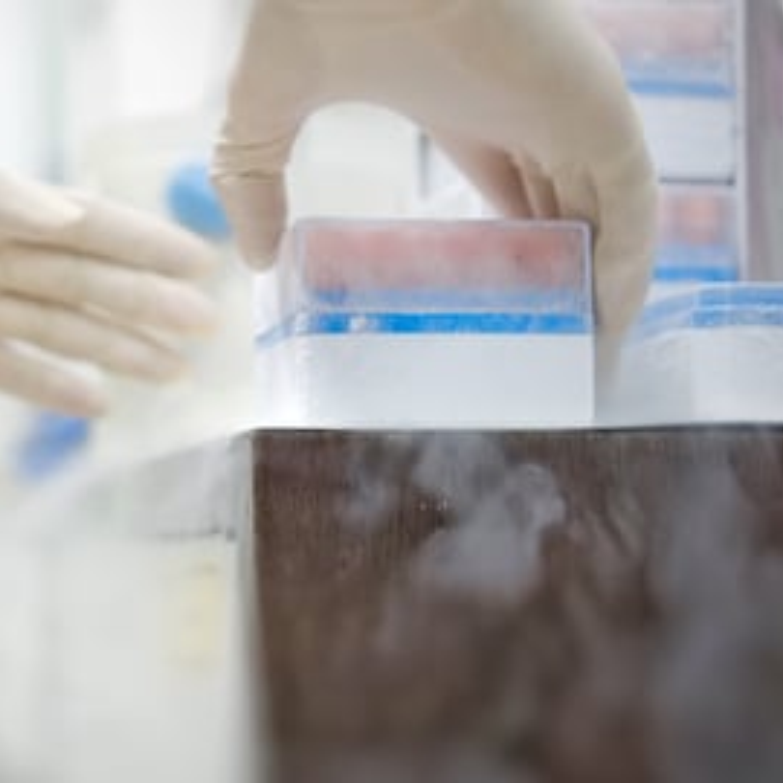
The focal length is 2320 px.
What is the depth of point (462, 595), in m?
0.88
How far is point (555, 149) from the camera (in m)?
0.97
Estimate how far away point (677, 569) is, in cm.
89.3
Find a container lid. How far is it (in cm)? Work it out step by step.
Position in the image: (430, 279)
Edges: (262, 282), (587, 274)
Apparent size = sqrt((587 - 262)**2 + (282 - 274)**2) = 325 px
Physical size ~ 13.2 cm
Distance = focal length * physical size / apparent size = 2320 * 13.2 / 325 = 94.2 cm
